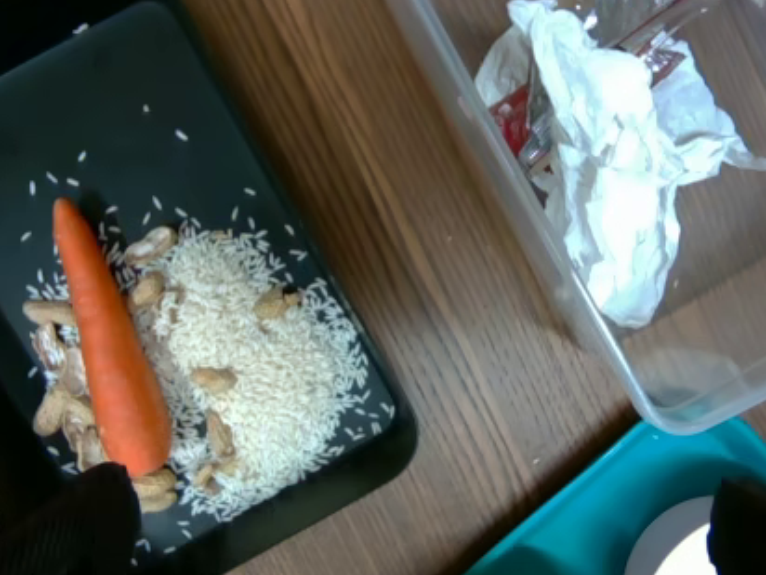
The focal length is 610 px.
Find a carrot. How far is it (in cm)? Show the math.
Location: (123, 386)
Edges: (81, 214), (146, 474)
Size in pixels = √((146 - 81)² + (474 - 214)²) = 268 px
Real size ≈ 12.7 cm
Distance from the camera = focal length · real size / size in pixels = 610 · 12.7 / 268 = 28.9 cm
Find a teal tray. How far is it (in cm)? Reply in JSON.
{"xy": [566, 551], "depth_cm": 32.8}
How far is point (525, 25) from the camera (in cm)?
22.7
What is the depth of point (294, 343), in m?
0.304
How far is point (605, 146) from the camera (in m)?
0.246
